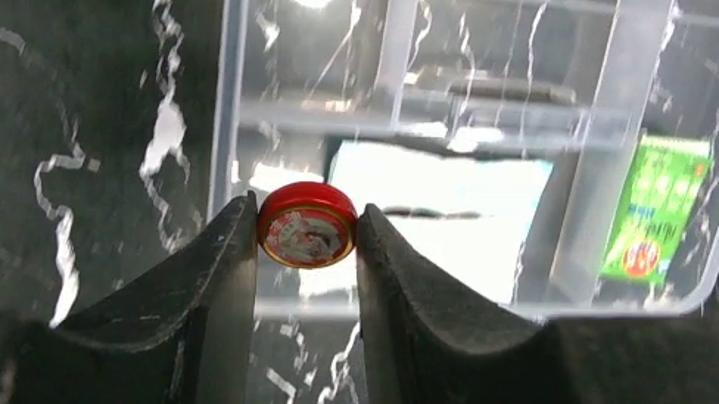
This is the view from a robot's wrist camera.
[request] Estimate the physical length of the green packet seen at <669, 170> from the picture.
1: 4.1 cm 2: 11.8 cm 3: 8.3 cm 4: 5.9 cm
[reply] 4
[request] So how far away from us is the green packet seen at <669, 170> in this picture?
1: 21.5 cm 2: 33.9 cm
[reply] 1
